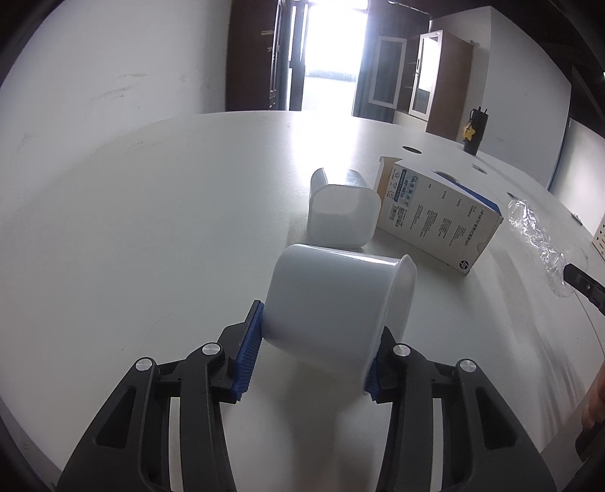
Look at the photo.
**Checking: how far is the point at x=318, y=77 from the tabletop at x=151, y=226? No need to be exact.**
Just about 342 cm.

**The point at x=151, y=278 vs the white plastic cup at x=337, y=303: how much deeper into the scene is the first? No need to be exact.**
Close to 8 cm.

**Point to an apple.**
I can't find the apple in this picture.

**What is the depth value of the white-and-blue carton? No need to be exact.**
20 cm.

